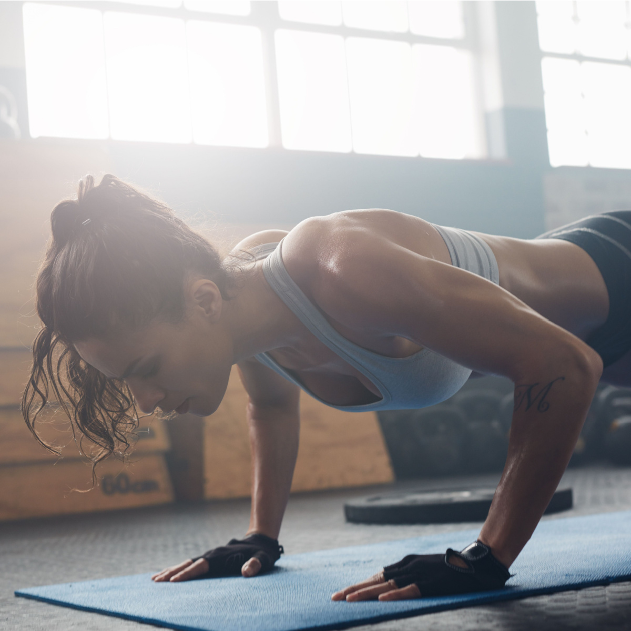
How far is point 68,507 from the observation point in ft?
10.2

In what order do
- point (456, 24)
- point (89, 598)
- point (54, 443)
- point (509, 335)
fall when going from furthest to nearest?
point (456, 24) > point (54, 443) > point (89, 598) > point (509, 335)

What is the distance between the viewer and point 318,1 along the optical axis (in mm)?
4707

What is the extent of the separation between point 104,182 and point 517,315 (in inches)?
25.7

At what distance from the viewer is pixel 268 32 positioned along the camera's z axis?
449cm

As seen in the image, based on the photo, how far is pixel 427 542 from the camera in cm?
169

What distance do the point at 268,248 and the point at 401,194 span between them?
3.32 meters

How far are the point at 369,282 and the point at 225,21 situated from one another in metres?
3.87

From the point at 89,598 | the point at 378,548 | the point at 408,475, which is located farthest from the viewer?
the point at 408,475

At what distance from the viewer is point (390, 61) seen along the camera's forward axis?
4.89 metres

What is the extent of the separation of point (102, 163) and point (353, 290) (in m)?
2.96

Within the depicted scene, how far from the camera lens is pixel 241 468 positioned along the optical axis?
136 inches

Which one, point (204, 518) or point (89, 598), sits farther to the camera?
point (204, 518)

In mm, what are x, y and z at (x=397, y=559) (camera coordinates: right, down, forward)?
(166, 491, 1476)

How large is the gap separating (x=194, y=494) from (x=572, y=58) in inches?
163

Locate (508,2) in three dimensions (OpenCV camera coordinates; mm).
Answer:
(1320, -2145, 5016)

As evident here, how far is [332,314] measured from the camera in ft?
3.52

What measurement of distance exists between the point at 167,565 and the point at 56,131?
293 cm

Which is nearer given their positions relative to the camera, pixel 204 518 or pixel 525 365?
pixel 525 365

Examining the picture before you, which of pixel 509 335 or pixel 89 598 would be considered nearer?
pixel 509 335

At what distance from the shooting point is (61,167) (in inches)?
136

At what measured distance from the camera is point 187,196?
396cm

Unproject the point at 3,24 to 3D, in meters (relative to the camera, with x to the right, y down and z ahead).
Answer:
(-1.60, -1.49, 3.74)
